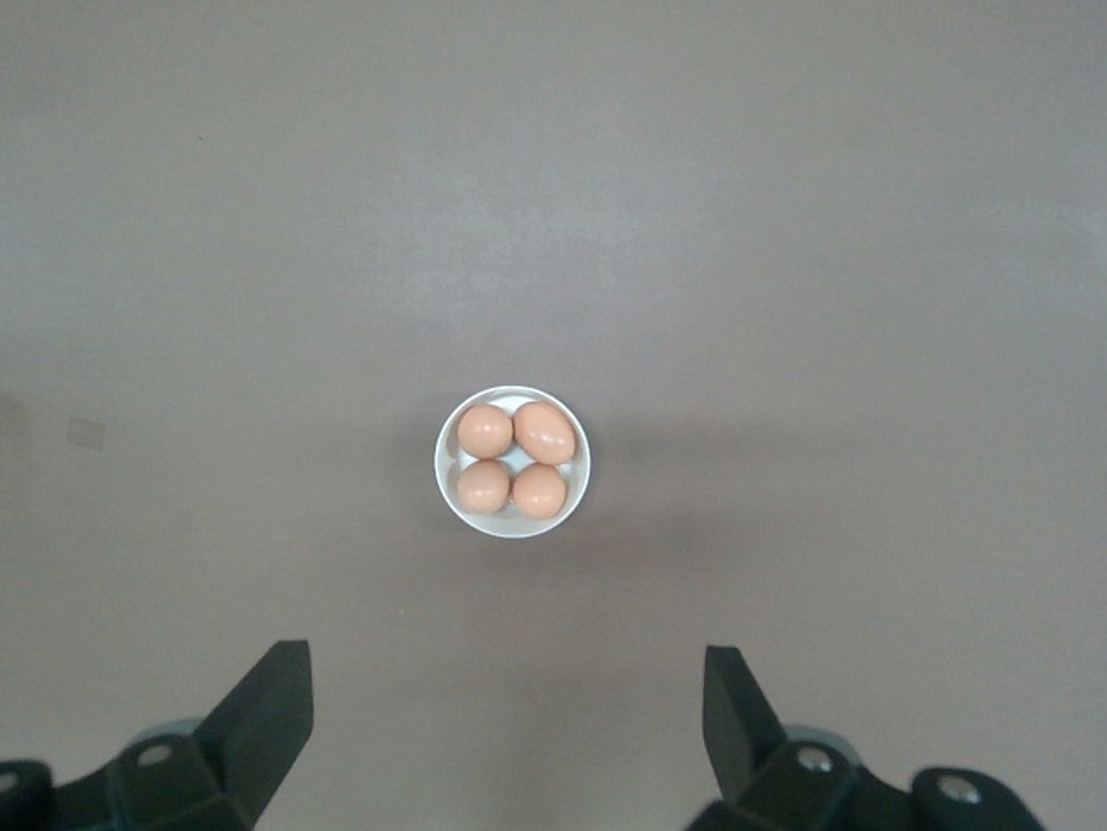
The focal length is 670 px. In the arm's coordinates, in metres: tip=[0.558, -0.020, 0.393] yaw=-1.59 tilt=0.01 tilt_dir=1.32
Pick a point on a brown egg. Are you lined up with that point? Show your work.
Brown egg: at (543, 433)
Where the gripper would land: (542, 444)
Offset right in the picture: about 0.001 m
Offset up in the picture: about 0.008 m
Picture right, in the arm's axes = (cos(yaw), sin(yaw)) = (cos(-1.59), sin(-1.59)) = (-0.019, -1.000)
Picture up, in the arm's axes = (-sin(yaw), cos(yaw)) = (1.000, -0.019)
Move = offset right * picture right + offset up * picture up = 0.001 * (-0.019, -1.000) + 0.008 * (1.000, -0.019) = (0.008, -0.001) m
New position = tip + move = (0.558, -0.020) + (0.008, -0.001) = (0.566, -0.021) m
Distance to move = sqrt(0.008^2 + (-0.001)^2) = 0.008 m
Lined up (within 0.02 m)? 0.008 < 0.02, so yes
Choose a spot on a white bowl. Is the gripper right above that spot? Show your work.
White bowl: at (505, 523)
Where the gripper would land: (542, 444)
Offset right in the picture: about -0.029 m
Offset up in the picture: about -0.063 m
Picture right, in the arm's axes = (cos(yaw), sin(yaw)) = (cos(-1.59), sin(-1.59)) = (-0.019, -1.000)
Picture up, in the arm's axes = (-sin(yaw), cos(yaw)) = (1.000, -0.019)
Move = offset right * picture right + offset up * picture up = -0.029 * (-0.019, -1.000) + (-0.063) * (1.000, -0.019) = (-0.062, 0.030) m
New position = tip + move = (0.558, -0.020) + (-0.062, 0.030) = (0.496, 0.010) m
Distance to move = sqrt((-0.062)^2 + 0.030^2) = 0.069 m
Lined up (within 0.02 m)? 0.069 >= 0.02, so no
